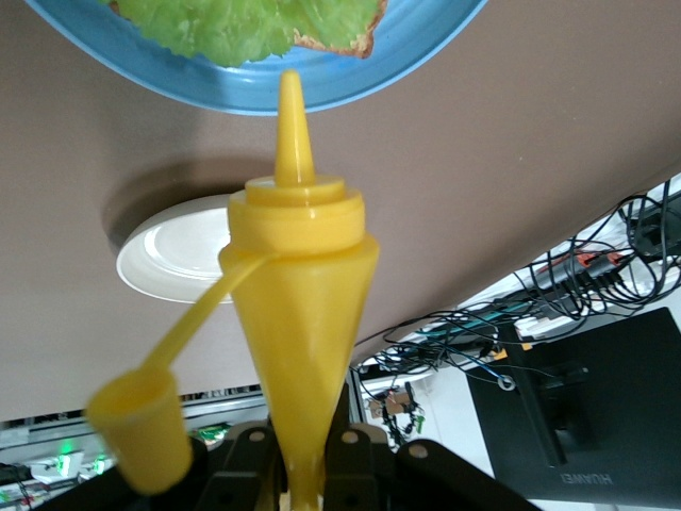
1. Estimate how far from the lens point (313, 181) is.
Approx. 10.2 cm
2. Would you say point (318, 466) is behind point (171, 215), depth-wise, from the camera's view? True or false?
False
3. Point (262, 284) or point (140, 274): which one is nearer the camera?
Point (262, 284)
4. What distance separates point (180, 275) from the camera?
Approx. 42.3 cm
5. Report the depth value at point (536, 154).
Approx. 38.2 cm
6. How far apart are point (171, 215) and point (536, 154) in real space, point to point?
Approx. 32.3 cm
